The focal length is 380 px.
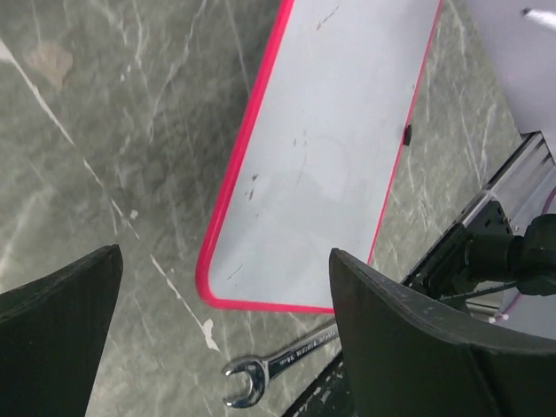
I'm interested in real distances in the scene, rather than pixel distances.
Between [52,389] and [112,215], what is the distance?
243 mm

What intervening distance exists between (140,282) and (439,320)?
289 mm

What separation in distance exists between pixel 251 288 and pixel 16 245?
0.19 meters

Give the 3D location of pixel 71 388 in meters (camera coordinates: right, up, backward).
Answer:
(-0.058, -0.051, -0.102)

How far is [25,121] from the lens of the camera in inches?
11.17

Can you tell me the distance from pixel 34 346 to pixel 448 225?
553 millimetres

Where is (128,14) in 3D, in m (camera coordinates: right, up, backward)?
(-0.136, 0.175, -0.333)

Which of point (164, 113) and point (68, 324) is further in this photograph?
point (164, 113)

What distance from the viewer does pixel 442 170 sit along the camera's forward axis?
0.56 m

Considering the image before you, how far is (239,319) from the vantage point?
374mm

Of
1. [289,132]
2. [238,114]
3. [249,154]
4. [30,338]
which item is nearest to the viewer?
[30,338]

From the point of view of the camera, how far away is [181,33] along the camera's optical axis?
36.0 cm

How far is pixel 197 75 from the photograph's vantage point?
1.200 feet

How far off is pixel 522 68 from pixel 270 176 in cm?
59.8

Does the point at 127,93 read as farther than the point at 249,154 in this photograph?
Yes

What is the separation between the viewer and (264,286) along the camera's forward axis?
25.2 cm

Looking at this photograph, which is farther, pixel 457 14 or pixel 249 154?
pixel 457 14

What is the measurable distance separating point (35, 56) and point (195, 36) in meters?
0.15

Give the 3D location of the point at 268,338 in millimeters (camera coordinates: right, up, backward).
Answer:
(-11, -132, -390)

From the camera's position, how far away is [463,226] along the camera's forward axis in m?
0.57

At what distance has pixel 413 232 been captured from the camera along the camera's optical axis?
0.52m

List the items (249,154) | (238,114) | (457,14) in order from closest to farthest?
(249,154), (238,114), (457,14)

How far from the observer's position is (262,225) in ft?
0.77
